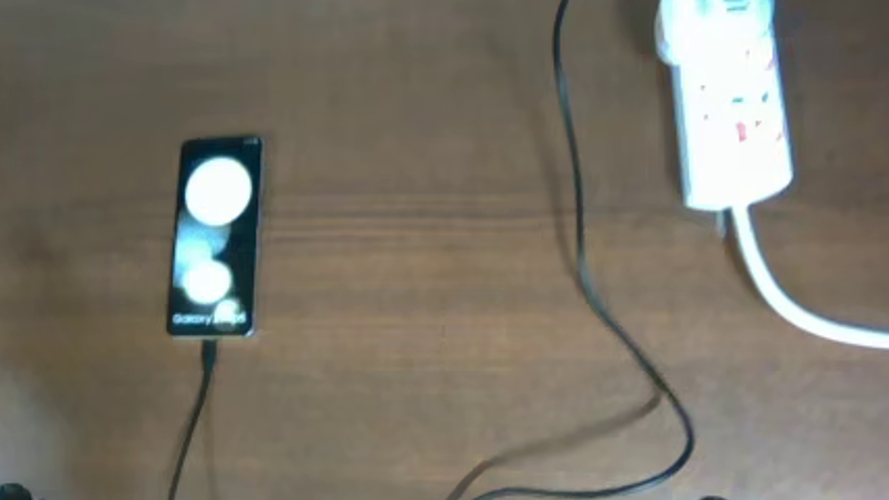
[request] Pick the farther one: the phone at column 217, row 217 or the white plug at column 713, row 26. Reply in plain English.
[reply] Between the phone at column 217, row 217 and the white plug at column 713, row 26, the greater distance from the camera belongs to the phone.
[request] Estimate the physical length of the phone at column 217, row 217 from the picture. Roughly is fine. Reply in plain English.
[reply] From one end to the other, the phone at column 217, row 217 is roughly 164 millimeters.
